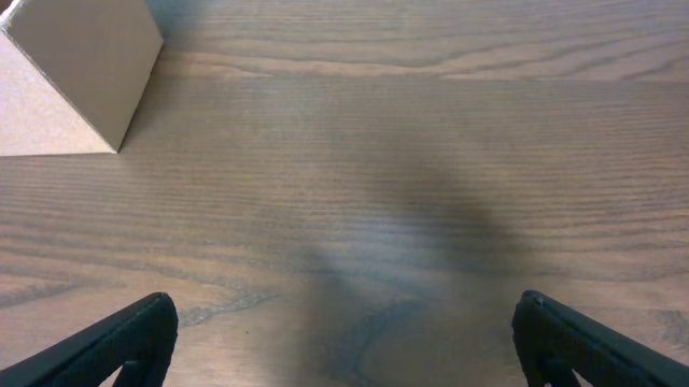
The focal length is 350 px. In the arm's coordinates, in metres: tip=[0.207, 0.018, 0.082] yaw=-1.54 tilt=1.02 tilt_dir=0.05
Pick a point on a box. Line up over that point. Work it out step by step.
Box: pixel (80, 44)
Spot straight below the gripper: (348, 367)
Offset right in the image ≈ -0.163 m
Offset up in the image ≈ 0.169 m
Image right, in the arm's axes = (cos(yaw), sin(yaw)) = (cos(-1.54), sin(-1.54)) = (0.031, -1.000)
Image up, in the arm's axes = (-sin(yaw), cos(yaw)) = (1.000, 0.031)
Move = offset right × image right + offset up × image up = -0.163 × (0.031, -1.000) + 0.169 × (1.000, 0.031) = (0.164, 0.168) m
Goal = tip + move = (0.207, 0.018) + (0.164, 0.168) = (0.371, 0.186) m
Distance to move = √(0.164² + 0.168²) = 0.235 m
Already lined up (within 0.02 m)? 0.235 ≥ 0.02, so no
